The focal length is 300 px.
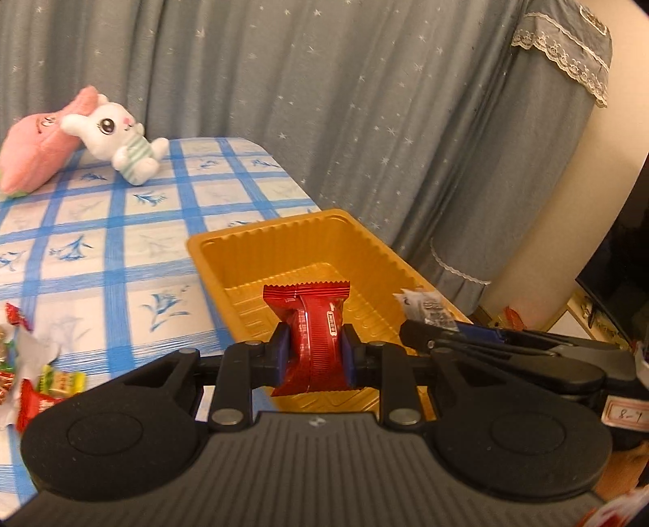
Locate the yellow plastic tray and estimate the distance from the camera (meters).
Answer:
[227,260], 0.311 meters

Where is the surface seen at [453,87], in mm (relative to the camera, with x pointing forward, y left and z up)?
(862, -478, 590)

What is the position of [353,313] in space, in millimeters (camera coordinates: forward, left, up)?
(349, -43, -67)

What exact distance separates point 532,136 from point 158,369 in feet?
3.902

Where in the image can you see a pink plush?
(37, 158)

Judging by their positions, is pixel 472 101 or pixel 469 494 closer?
pixel 469 494

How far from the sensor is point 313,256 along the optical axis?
389mm

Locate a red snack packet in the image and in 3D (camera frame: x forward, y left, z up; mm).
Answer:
[311,337], at (132, 2, -36)

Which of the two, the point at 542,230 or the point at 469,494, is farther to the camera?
the point at 542,230

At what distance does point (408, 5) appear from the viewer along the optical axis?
67.1 centimetres

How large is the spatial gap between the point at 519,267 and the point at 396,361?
1524 millimetres

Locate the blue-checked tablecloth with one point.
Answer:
[122, 227]

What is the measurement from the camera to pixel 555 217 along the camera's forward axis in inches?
41.49

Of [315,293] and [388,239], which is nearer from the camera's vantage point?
[315,293]

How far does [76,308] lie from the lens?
24.3cm

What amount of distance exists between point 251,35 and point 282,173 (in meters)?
0.384

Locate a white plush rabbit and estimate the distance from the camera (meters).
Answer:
(118, 140), 0.367 meters

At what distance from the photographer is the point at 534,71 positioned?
0.694 metres

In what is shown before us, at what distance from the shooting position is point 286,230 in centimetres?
34.8

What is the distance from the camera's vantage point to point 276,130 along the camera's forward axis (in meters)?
0.793

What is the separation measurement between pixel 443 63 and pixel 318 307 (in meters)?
1.065

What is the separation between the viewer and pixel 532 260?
119.4 centimetres
